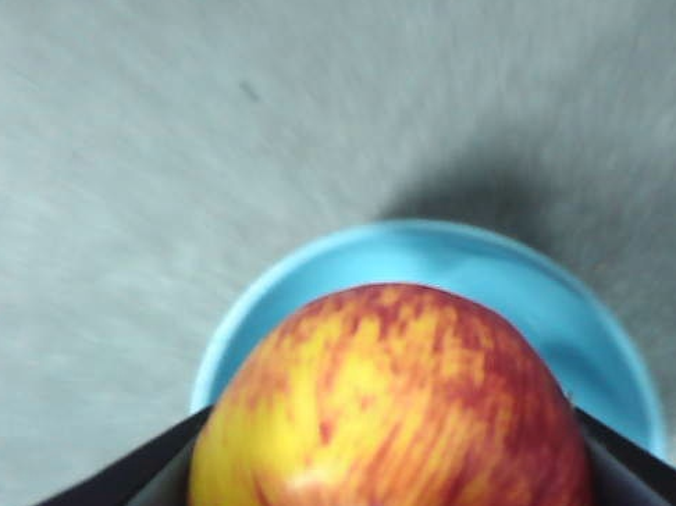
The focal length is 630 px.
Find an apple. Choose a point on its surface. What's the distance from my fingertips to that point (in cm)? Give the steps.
Where the fingertips would meet: at (394, 422), depth: about 13.4 cm
Apple: at (391, 442), depth: about 8.4 cm
Forward = object depth - fingertip depth = 8.4 - 13.4 = -5.0 cm
Right of the fingertips: about 0.0 cm
Down from the fingertips: about -0.7 cm
Total distance = sqrt(forward^2 + right^2 + down^2) = sqrt((-5.0)^2 + 0.0^2 + (-0.7)^2) = 5.0 cm
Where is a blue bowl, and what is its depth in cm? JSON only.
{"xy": [472, 262], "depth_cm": 16.4}
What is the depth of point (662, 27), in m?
0.19
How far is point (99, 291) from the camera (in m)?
0.23
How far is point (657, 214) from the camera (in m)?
0.19
